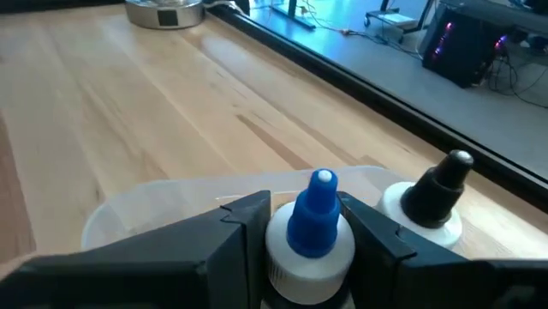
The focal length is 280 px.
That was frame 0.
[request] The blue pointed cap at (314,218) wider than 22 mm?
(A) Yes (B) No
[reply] B
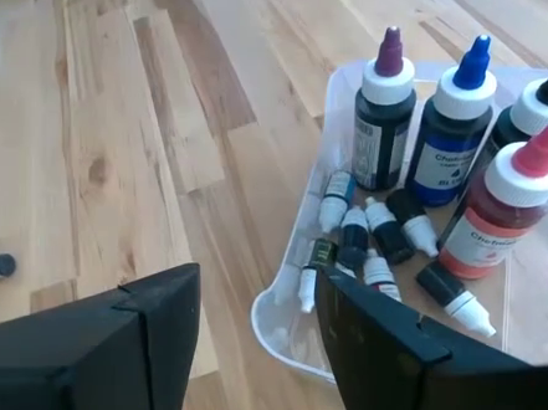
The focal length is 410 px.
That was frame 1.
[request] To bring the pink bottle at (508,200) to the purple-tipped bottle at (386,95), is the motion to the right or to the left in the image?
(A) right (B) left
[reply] B
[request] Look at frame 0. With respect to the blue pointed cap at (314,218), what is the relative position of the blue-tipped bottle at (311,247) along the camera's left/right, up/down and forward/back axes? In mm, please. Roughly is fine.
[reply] left 0 mm; down 9 mm; forward 3 mm
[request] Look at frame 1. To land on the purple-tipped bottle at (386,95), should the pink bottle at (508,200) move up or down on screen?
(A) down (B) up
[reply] B
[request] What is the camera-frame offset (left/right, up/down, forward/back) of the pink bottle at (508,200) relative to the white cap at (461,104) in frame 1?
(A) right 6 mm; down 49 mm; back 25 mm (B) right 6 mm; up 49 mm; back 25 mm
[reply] A
